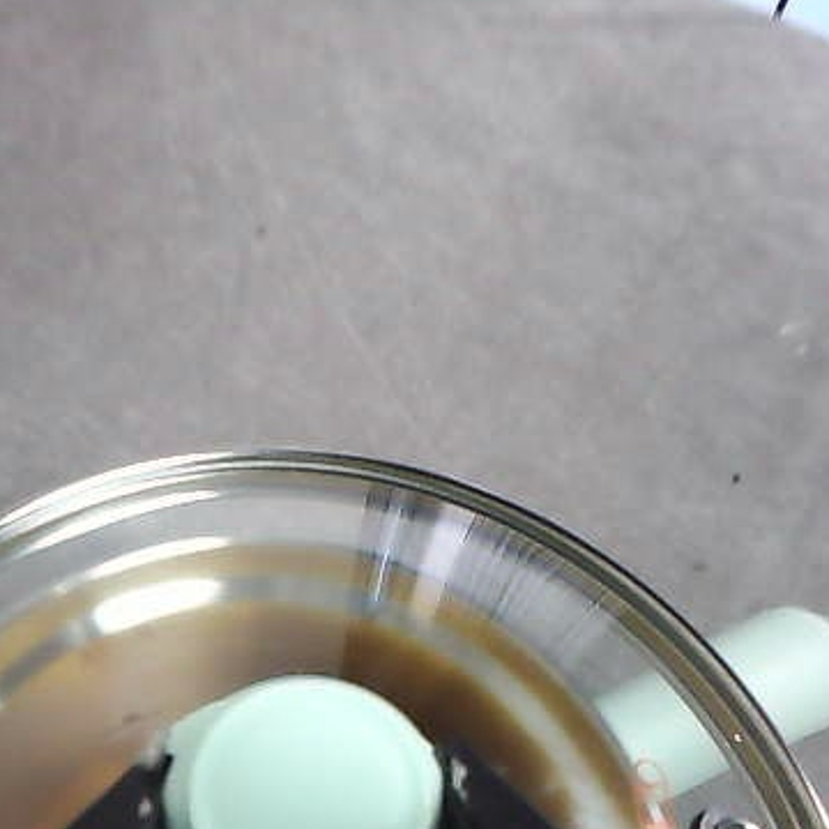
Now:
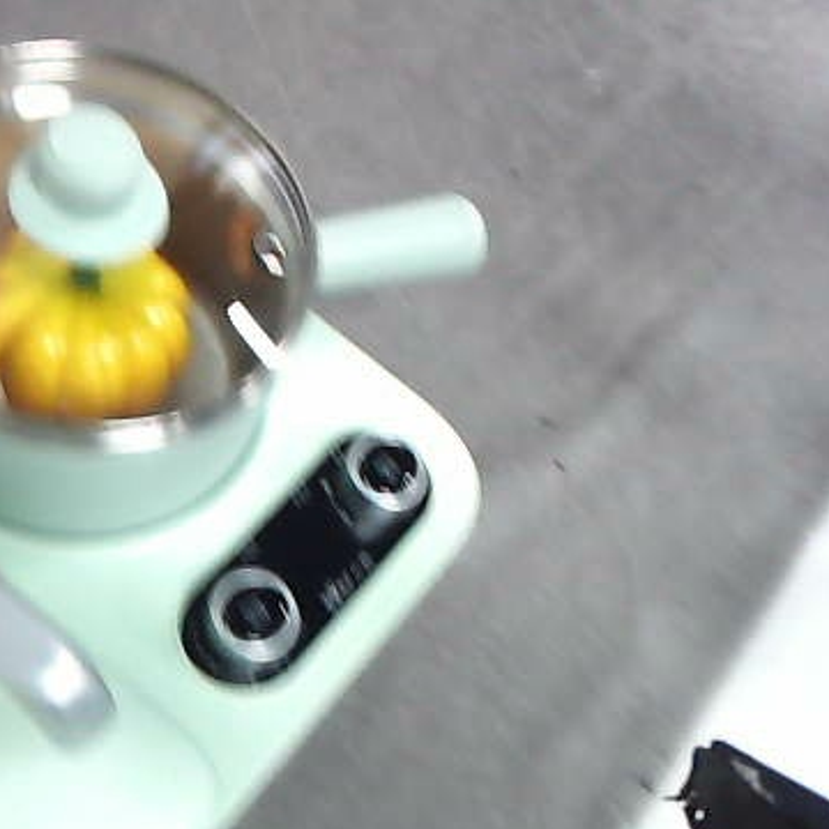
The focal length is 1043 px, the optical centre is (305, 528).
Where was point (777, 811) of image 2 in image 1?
on the gripper
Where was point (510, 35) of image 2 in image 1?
[673, 301]
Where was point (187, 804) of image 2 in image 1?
out of view
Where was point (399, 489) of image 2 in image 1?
out of view
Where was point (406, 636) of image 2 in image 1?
out of view
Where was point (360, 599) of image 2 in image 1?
out of view
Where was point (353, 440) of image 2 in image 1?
out of view
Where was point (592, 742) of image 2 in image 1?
out of view
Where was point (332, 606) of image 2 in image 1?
out of view
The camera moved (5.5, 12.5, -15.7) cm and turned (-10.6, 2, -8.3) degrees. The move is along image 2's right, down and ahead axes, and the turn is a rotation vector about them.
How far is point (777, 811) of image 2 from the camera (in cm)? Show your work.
Same point in image 1: it moves with the camera, so can't triangulate
Depth by eye ~ 10.1 cm
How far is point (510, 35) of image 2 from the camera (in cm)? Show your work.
Same point in image 1: (673, 301)
Lens distortion: small
Corrected for the turn = (673, 301) rotated by (10.6, -2, 8.3) degrees = (696, 150)
Shift in x = 696 - 510 = 186 px
Pixels from centre = 696 - 305 = 391 px
Depth = (focal length * move right - pixels from centre * move ahead) / shift = (1043 * 5.5 - 391 * (-15.7)) / 186 = (5736.5 - (-6138.7)) / 186 = 11875.2 / 186 = 63.8 cm
